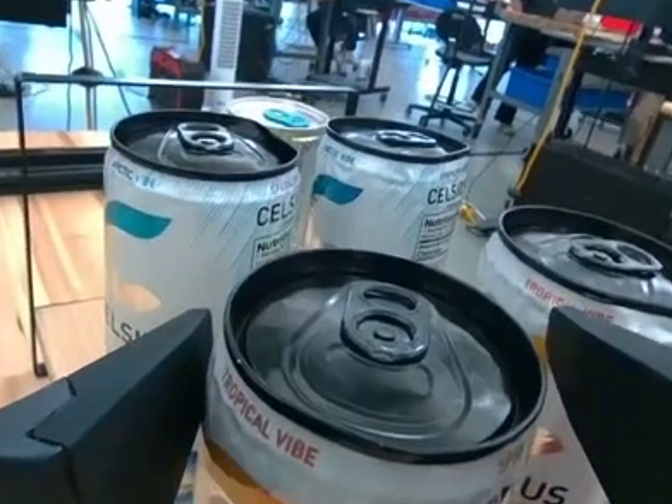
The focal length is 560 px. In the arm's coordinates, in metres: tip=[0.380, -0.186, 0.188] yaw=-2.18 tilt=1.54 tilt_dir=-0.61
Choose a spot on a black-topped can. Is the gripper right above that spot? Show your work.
Black-topped can: at (380, 370)
Going straight down, the gripper lands at: (388, 327)
Gap right in the picture ~ -0.003 m
Gap up in the picture ~ -0.019 m
Picture right, in the arm's axes = (cos(yaw), sin(yaw)) = (cos(-2.18), sin(-2.18)) = (-0.572, -0.820)
Picture up, in the arm's axes = (-sin(yaw), cos(yaw)) = (0.820, -0.572)
Move = gap right * picture right + gap up * picture up = -0.003 * (-0.572, -0.820) + (-0.019) * (0.820, -0.572) = (-0.014, 0.013) m
New position = tip + move = (0.380, -0.186) + (-0.014, 0.013) = (0.366, -0.173) m
Length of the move = sqrt((-0.014)**2 + 0.013**2) = 0.019 m
Lined up (within 0.02 m)? 0.019 < 0.02, so yes
